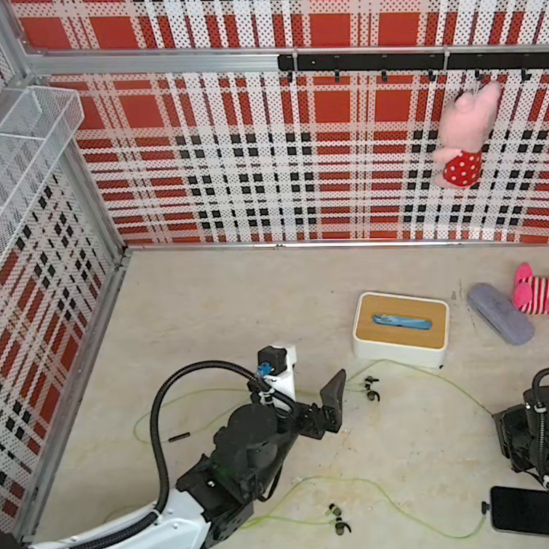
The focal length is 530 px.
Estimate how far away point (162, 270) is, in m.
1.212
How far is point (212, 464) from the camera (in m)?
0.644
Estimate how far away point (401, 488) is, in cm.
88.0
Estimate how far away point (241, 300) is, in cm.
115.2
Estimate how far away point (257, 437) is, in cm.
60.1
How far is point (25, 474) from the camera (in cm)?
93.2
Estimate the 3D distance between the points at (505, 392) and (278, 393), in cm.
50.4
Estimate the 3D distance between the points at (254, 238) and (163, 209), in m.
0.215
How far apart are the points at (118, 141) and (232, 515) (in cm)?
78.3
